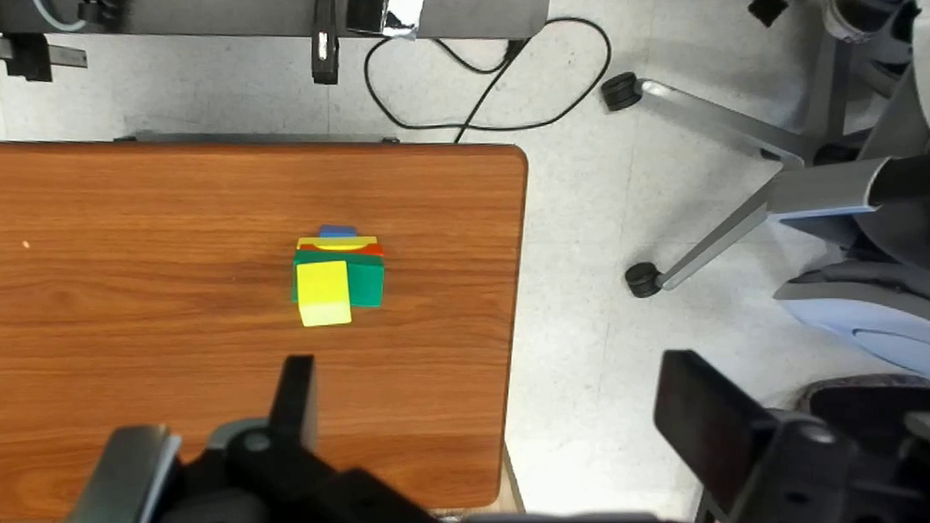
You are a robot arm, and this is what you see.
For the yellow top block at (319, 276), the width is 3 cm.
